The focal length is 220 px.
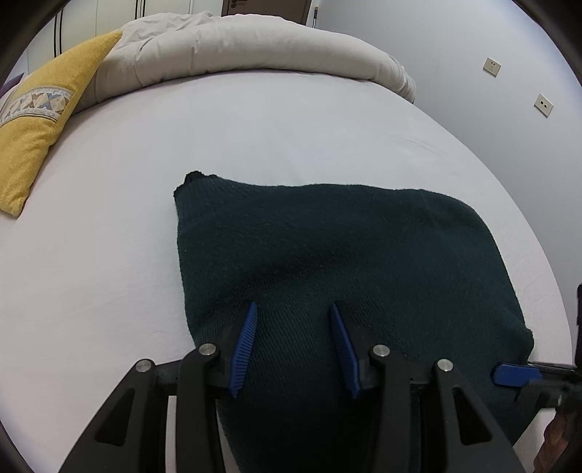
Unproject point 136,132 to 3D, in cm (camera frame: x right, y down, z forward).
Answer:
(-19.9, -15.2, 20.6)

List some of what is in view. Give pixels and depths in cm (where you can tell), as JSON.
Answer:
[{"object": "yellow cushion", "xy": [33, 135]}, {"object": "white bed sheet", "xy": [109, 255], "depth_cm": 12.1}, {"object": "dark green knitted garment", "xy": [346, 262], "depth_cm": 13.4}, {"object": "rolled beige duvet", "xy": [255, 47]}]

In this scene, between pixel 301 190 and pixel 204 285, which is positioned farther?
pixel 301 190

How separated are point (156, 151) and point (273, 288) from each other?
194mm

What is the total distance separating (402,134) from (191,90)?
14.39 inches

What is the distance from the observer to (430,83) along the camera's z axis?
783 mm

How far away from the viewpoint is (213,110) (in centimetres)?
24.4

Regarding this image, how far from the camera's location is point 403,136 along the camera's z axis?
278 millimetres

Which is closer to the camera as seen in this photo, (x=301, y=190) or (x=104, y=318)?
(x=104, y=318)

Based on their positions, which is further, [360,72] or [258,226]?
[360,72]

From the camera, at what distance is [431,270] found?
144mm

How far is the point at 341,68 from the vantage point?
0.400 m

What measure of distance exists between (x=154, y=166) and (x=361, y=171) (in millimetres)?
204

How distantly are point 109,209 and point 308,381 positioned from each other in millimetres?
196

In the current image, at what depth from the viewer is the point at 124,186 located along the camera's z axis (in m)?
0.157

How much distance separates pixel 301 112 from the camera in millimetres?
263

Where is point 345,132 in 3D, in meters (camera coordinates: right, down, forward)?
(0.068, -0.148, 0.247)

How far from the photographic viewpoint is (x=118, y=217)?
139mm
